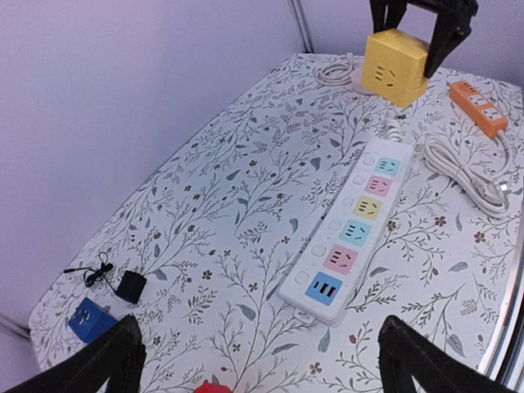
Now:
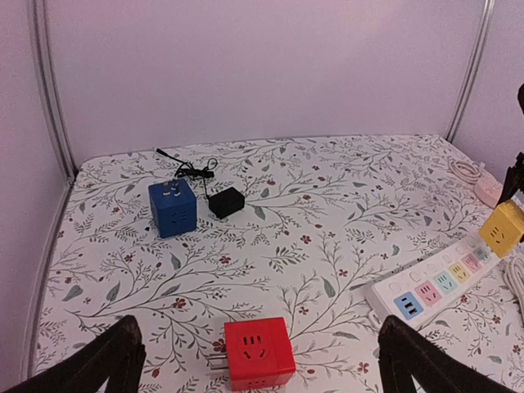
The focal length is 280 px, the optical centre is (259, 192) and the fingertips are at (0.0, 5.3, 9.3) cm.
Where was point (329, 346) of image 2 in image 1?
[274, 367]
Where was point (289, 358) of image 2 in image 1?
out of view
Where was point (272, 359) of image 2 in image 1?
out of view
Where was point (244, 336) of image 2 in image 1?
out of view
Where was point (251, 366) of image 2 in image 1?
out of view
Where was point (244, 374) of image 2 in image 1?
out of view
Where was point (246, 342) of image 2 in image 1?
out of view
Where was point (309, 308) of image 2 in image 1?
[240, 342]
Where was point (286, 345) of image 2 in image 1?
out of view
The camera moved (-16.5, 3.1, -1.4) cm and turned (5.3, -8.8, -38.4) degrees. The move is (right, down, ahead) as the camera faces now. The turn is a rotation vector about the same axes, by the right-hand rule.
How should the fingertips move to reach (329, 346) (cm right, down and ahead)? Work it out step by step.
Match in image 1: (274, 367)
Lens distortion: too large to triangulate
Estimated depth ≈ 28.4 cm
Right of the camera ≈ 8.1 cm
Down from the camera ≈ 17.9 cm
Offset = (right, down, depth) - fingertips = (8.1, 17.9, 28.4) - (0.0, 5.3, 9.3) = (8.1, 12.6, 19.1) cm
Is that point where the fingertips would close? no
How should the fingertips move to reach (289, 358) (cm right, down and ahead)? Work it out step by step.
Match in image 1: out of view, so can't triangulate
Estimated depth ≈ 22.0 cm
Right of the camera ≈ 2.7 cm
Down from the camera ≈ 14.9 cm
Offset = (right, down, depth) - fingertips = (2.7, 14.9, 22.0) - (0.0, 5.3, 9.3) = (2.7, 9.6, 12.7) cm
Is that point where the fingertips would close? no
